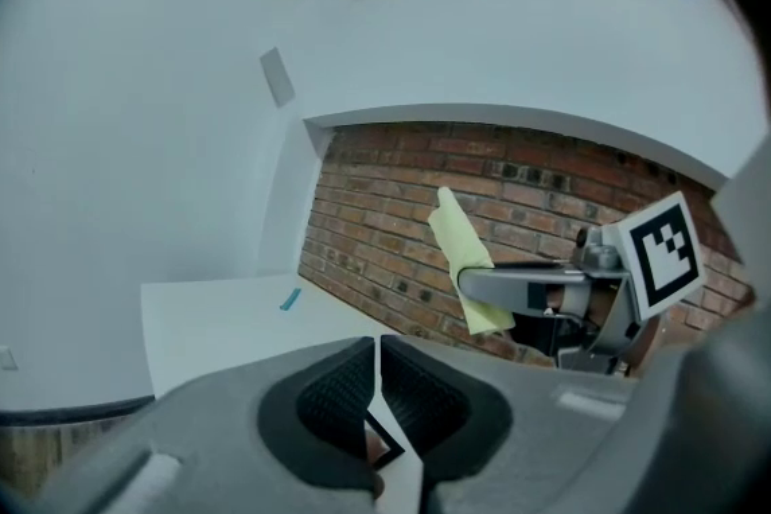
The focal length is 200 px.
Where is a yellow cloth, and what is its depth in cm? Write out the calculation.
Pixel: (455, 234)
Endpoints: (449, 267), (487, 253)
Apparent size = sqrt((487 - 449)**2 + (267 - 253)**2) = 40 px
Real size ~ 3.7 cm
Depth = focal length * real size / apparent size = 200 * 3.7 / 40 = 18.5 cm
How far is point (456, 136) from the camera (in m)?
0.571
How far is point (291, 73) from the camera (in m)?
0.621
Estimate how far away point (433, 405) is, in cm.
6.8
